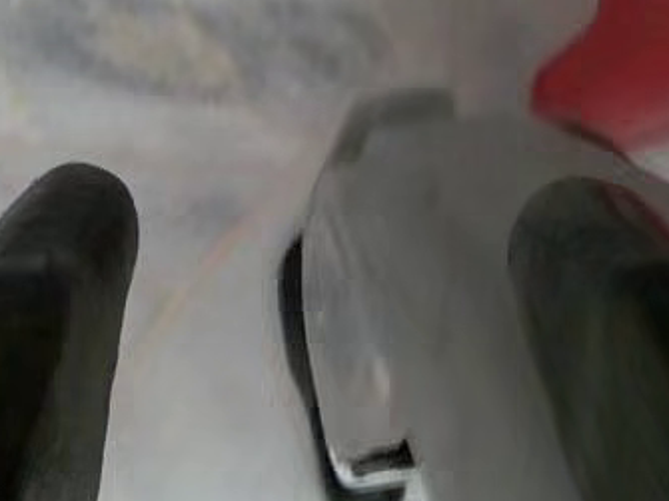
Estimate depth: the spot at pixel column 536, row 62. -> 584 mm
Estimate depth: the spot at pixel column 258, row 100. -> 580 mm
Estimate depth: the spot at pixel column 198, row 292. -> 587 mm
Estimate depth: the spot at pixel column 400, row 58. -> 581 mm
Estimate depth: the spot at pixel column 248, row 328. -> 590 mm
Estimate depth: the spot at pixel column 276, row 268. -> 588 mm
